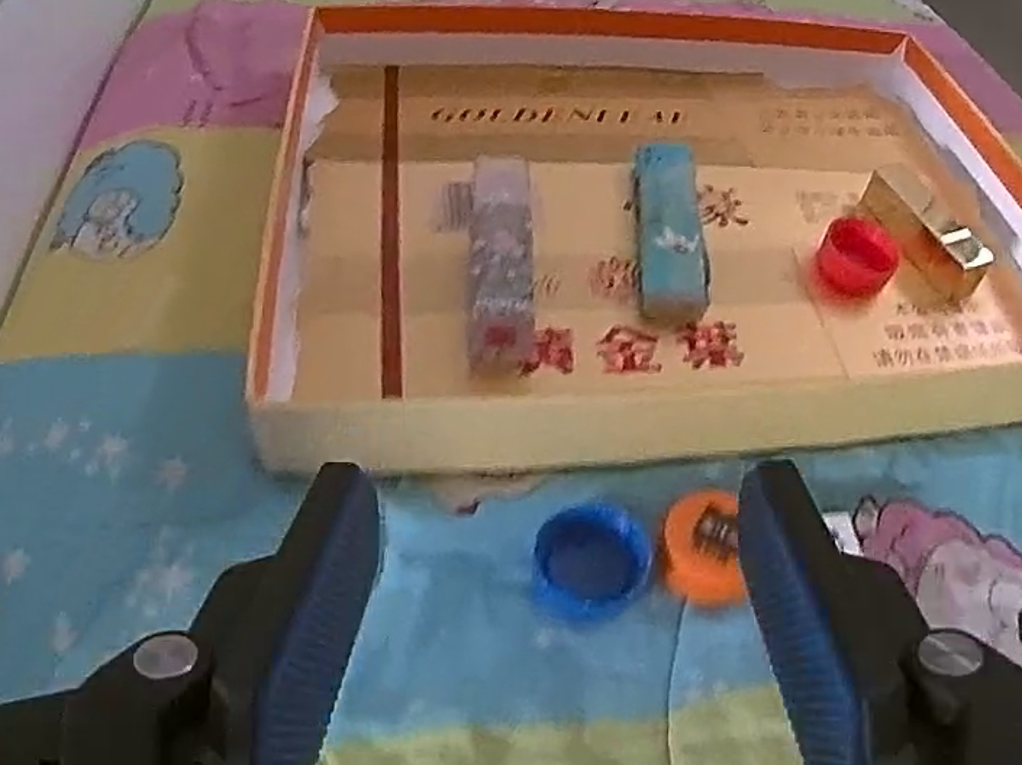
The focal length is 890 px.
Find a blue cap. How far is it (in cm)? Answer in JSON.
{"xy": [592, 562], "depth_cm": 22.2}
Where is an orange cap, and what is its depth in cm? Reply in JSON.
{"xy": [705, 548], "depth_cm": 22.0}
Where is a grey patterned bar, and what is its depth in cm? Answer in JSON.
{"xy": [500, 262], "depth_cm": 27.7}
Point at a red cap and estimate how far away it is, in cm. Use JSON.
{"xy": [857, 258], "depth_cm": 32.8}
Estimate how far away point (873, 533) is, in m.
0.240
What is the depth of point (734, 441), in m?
0.249
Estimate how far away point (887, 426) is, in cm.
26.0
